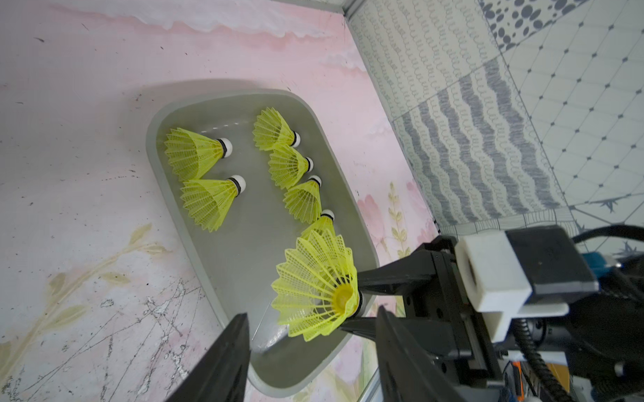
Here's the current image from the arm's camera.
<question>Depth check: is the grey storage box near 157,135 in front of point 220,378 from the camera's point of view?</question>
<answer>Nope.</answer>
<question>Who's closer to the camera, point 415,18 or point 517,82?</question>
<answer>point 517,82</answer>
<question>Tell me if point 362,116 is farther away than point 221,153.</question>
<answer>Yep.</answer>
